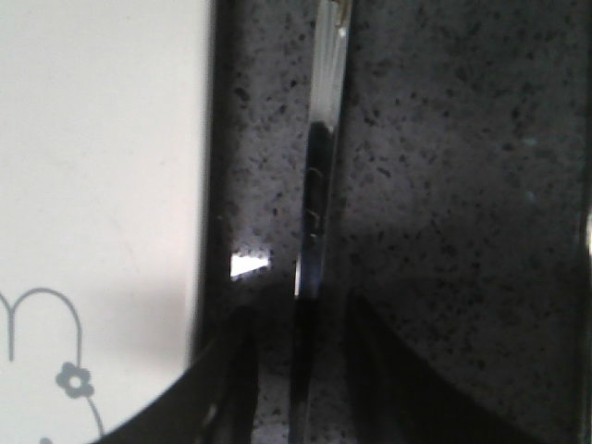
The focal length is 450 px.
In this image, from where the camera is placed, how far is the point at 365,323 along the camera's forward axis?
99 millimetres

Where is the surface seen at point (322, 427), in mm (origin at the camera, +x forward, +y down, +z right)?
(129, 61, 8)

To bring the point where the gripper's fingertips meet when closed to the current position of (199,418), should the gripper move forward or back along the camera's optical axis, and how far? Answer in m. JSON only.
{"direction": "back", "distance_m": 0.049}

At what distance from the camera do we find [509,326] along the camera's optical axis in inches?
4.70

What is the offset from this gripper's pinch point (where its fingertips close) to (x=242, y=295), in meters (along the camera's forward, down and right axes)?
(0.012, -0.008, -0.017)

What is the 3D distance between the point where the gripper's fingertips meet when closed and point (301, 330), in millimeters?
11

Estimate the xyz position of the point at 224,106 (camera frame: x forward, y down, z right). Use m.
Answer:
(0.125, -0.029, -0.019)

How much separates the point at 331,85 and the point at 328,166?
0.069ft

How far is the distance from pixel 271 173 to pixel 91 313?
0.222 ft

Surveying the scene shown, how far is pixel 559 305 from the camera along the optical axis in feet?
0.38

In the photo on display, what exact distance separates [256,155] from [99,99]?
47mm

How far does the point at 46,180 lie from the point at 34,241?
19 mm

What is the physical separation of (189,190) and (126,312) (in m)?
0.04

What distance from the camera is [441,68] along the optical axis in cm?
11.6

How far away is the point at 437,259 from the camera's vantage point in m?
0.12

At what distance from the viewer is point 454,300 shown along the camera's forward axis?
0.396 ft

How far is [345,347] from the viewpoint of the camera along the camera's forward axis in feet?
0.39

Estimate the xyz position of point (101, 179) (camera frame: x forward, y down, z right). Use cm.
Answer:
(13.1, -0.9, -5.5)

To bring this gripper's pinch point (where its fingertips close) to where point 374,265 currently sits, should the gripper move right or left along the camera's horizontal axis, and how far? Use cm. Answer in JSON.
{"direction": "right", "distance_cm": 1.9}

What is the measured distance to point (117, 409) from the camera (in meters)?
0.14

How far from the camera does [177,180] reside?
126 mm

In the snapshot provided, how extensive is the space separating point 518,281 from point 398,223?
0.03 meters
